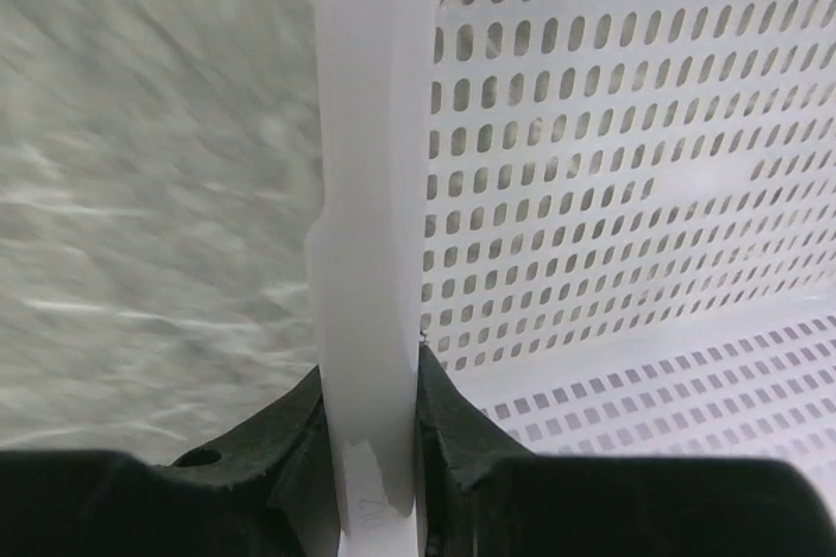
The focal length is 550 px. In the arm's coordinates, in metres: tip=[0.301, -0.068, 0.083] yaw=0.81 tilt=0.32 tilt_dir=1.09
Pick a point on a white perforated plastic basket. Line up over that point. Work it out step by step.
White perforated plastic basket: at (617, 210)
Where the gripper would land: (325, 198)
Gap right in the picture ≈ 0.126 m
Gap up in the picture ≈ -0.029 m
Picture right, in the arm's axes = (cos(yaw), sin(yaw)) = (cos(0.81), sin(0.81)) = (0.689, 0.724)
Picture up, in the arm's axes = (-sin(yaw), cos(yaw)) = (-0.724, 0.689)
Move = gap right * picture right + gap up * picture up = 0.126 * (0.689, 0.724) + (-0.029) * (-0.724, 0.689) = (0.108, 0.071) m
New position = tip + move = (0.301, -0.068) + (0.108, 0.071) = (0.409, 0.003) m
Length of the move = sqrt(0.108^2 + 0.071^2) = 0.129 m
Lined up before moving (within 0.02 m)? 0.129 >= 0.02, so no
